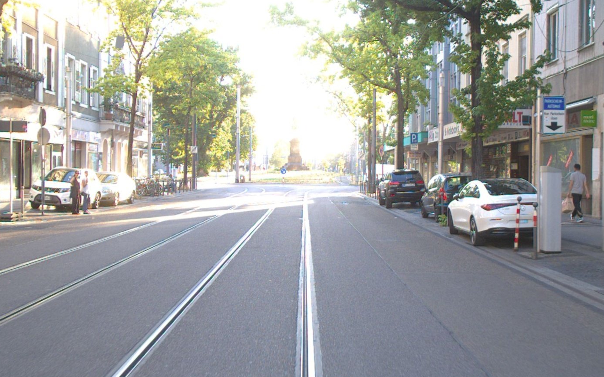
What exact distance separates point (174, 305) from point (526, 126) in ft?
77.0

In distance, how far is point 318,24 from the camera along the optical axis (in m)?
38.1

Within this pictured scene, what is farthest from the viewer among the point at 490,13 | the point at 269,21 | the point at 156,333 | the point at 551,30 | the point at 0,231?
the point at 269,21

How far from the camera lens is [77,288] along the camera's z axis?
30.5 feet

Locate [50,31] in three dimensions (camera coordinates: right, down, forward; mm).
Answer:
(-13530, -8058, 37748)

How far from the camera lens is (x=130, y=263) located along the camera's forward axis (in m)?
11.7

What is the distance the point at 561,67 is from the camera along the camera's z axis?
25.6 m

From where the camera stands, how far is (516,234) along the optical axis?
14645 mm

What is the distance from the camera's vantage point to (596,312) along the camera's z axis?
8.39 meters

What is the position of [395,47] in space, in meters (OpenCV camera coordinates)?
(4.97, -7.17, 37.16)

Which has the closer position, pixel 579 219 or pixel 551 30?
pixel 579 219

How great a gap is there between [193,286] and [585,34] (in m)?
19.2

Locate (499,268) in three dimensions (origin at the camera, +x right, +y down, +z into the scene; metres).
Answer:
(3.37, 1.31, 11.94)

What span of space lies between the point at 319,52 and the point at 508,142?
11307 millimetres

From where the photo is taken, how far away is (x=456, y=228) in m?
18.9

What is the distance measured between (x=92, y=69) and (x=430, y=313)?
40.5 meters

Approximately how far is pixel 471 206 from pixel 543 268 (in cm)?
449

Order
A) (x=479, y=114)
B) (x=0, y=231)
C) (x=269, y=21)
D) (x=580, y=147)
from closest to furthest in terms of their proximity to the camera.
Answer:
(x=0, y=231) < (x=479, y=114) < (x=580, y=147) < (x=269, y=21)

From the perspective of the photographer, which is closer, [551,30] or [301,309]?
[301,309]

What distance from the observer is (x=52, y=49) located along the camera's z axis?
37.8 m

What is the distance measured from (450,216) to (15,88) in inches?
831

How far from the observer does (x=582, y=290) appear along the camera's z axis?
9985 mm
